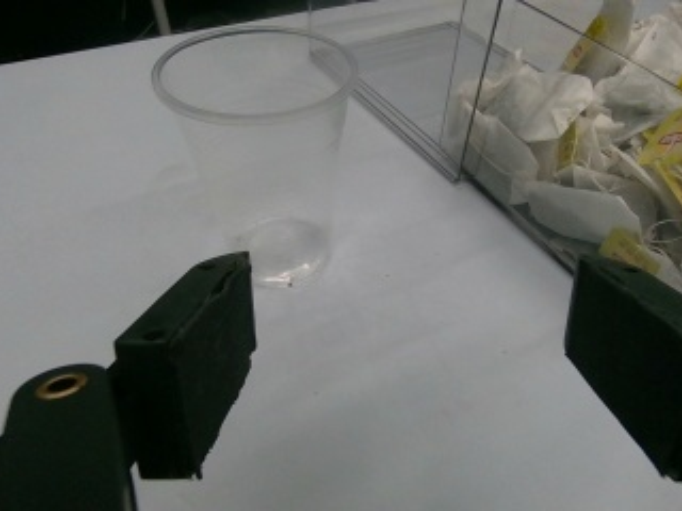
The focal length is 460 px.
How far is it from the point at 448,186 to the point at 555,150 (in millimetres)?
69

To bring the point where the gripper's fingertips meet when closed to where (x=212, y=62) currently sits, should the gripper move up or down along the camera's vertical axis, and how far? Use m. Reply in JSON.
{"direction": "up", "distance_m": 0.084}

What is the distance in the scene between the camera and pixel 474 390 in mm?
185

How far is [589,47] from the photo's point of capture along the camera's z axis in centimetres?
25.0

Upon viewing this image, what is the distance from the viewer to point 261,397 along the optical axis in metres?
0.184

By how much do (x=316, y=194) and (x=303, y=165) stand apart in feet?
0.066

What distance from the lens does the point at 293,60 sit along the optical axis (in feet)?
0.630

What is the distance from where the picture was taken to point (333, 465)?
16.6cm

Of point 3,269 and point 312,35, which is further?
point 3,269

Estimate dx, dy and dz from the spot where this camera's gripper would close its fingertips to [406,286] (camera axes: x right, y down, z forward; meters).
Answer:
(0.015, 0.007, 0.108)

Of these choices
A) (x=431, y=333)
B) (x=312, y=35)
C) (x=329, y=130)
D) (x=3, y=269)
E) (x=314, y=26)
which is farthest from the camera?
(x=314, y=26)

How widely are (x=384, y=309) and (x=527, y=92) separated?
0.134 metres

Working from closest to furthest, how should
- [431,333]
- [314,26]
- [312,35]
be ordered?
[312,35] < [431,333] < [314,26]

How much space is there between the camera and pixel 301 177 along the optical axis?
0.557 ft

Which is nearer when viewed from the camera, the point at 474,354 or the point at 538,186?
the point at 474,354

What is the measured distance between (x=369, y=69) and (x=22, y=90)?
247mm

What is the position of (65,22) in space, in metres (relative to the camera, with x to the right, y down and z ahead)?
(-0.856, -0.727, 1.480)

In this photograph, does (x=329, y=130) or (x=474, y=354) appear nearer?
(x=329, y=130)

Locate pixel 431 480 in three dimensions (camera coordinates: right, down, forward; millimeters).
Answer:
(32, 80, 162)

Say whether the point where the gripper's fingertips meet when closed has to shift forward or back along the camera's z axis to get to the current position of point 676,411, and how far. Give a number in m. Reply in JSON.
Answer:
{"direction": "back", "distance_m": 0.048}

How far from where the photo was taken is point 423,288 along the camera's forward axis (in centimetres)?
22.0

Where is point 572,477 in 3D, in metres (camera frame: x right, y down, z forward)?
(0.084, 0.081, 0.162)

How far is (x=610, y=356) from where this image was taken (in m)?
0.079

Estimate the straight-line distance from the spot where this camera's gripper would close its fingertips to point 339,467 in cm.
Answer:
8.8

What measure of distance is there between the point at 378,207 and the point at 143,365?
0.202 meters

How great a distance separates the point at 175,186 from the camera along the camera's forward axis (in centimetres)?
26.8
